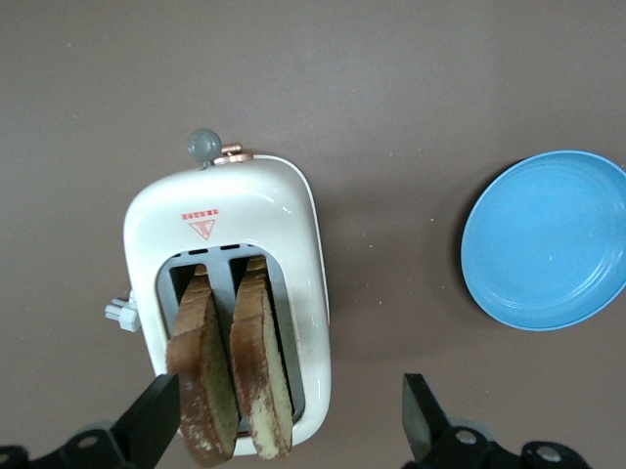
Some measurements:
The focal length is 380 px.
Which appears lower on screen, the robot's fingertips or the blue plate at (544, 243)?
the robot's fingertips

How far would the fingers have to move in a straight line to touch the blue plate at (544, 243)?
371 mm

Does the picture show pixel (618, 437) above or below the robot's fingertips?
below

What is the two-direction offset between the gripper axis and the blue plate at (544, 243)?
right by 264 mm, up by 34 mm

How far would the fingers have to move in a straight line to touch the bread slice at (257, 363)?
48 mm

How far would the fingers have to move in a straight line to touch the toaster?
122 mm

